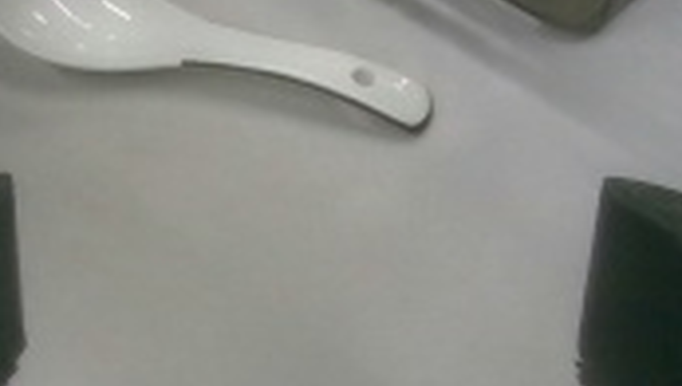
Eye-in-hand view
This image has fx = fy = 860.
### What's the distance from my viewpoint to the spot at pixel (x=415, y=265)? In centimeters, please. Roughly is fine. Digits only.
21

### Report the depth value at the spot at pixel (x=61, y=96). In centimeters, please. Roughly is fine. Digits only.
24

### Where along the depth axis is the spot at pixel (x=538, y=356), counting from the camera? In centimeters, please. Roughly is fine. Digits only.
20

### how far is it the spot at pixel (x=61, y=96) to the spot at pixel (x=494, y=175)
In centimeters, please. Roughly is fine. Digits only.
12

